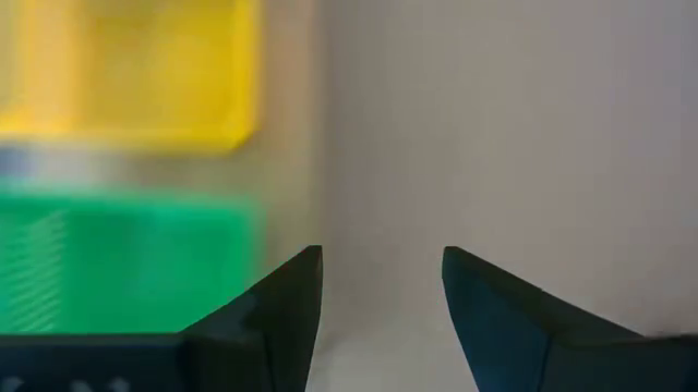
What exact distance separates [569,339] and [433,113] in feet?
0.883

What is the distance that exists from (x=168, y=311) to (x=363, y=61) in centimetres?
25.6

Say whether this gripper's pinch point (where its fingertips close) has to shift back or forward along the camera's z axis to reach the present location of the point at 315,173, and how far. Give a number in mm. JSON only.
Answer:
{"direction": "forward", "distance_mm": 154}

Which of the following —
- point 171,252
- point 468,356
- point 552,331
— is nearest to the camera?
point 552,331

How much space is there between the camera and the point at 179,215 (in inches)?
10.50

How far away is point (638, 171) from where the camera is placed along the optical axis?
0.962 ft

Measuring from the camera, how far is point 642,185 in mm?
292

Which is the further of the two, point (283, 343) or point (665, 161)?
point (665, 161)

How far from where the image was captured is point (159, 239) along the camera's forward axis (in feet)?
0.869

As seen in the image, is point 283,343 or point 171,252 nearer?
point 283,343

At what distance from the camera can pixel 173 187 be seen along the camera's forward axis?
10.62 inches

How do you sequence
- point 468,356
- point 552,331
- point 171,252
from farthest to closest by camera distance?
point 171,252 > point 468,356 > point 552,331

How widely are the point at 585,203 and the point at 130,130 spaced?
1.225 ft

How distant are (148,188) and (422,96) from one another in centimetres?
23.5

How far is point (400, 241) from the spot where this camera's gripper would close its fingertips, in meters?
0.191

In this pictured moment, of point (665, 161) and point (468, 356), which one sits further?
point (665, 161)

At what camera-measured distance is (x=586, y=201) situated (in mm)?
293

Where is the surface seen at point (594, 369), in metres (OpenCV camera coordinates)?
(0.034, 0.024, 0.049)

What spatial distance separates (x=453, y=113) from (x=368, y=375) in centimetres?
23.2

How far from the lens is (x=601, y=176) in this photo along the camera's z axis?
0.965 ft

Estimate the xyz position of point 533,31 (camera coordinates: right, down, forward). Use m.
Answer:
(0.159, -0.148, 0.306)

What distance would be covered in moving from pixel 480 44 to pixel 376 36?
0.091m

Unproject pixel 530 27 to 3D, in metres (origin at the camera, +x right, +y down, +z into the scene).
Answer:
(0.156, -0.151, 0.306)

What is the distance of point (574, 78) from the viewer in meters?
0.301

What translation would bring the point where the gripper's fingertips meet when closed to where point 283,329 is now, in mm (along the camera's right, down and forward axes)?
(-23, 5, -44)

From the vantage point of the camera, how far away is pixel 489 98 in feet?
0.994

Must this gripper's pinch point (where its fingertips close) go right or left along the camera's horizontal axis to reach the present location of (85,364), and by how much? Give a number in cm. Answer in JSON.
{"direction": "left", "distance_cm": 3.7}
